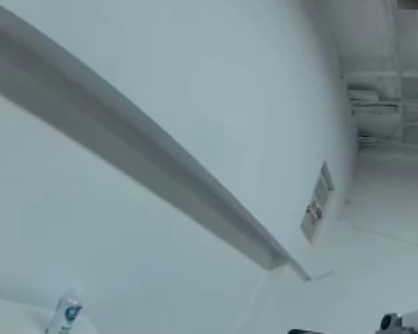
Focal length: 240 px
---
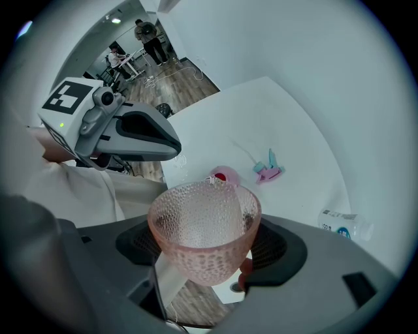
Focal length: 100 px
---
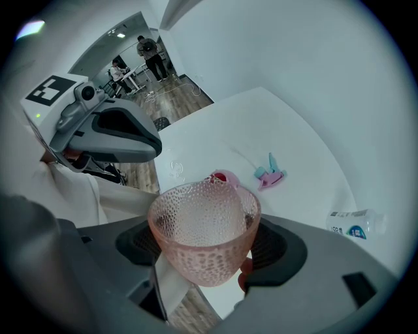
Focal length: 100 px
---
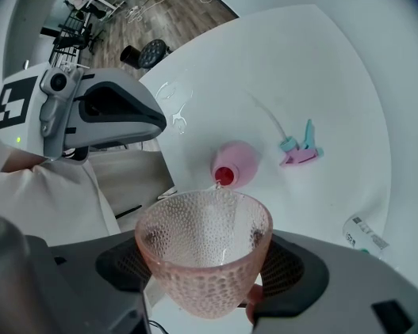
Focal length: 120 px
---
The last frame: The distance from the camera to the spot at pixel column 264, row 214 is 0.069 m.
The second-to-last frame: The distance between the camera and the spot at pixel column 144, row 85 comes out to 2.638 m.
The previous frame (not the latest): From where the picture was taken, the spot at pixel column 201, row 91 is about 1.736 m away.
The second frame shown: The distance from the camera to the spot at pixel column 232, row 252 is 0.047 m.
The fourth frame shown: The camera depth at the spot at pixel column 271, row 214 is 0.259 m.
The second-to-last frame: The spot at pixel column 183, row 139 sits 0.361 m from the camera.
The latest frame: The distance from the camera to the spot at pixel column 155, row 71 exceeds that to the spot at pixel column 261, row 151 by 0.043 m.
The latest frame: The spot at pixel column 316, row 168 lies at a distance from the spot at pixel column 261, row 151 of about 0.130 m.
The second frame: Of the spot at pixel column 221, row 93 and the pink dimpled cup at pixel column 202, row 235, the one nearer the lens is the pink dimpled cup at pixel column 202, row 235.
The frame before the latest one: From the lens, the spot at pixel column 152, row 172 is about 1.265 m away.
